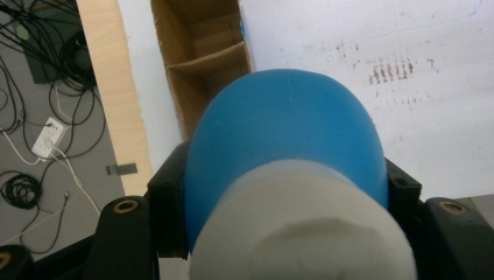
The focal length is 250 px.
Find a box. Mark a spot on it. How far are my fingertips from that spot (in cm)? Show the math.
Where the fingertips would meet: pixel (268, 157), depth ≈ 11.4 cm
Box: pixel (200, 29), depth ≈ 44.1 cm
Ahead = object depth − fingertip depth = 44.1 − 11.4 = 32.7 cm
Right of the fingertips ≈ -9.0 cm
Down from the fingertips ≈ -20.1 cm
Distance = √(ahead² + right² + down²) = √(32.7² + (-9.0)² + (-20.1)²) = 39.4 cm
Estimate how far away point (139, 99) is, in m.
0.480
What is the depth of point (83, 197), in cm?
126.0
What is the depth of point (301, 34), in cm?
43.2
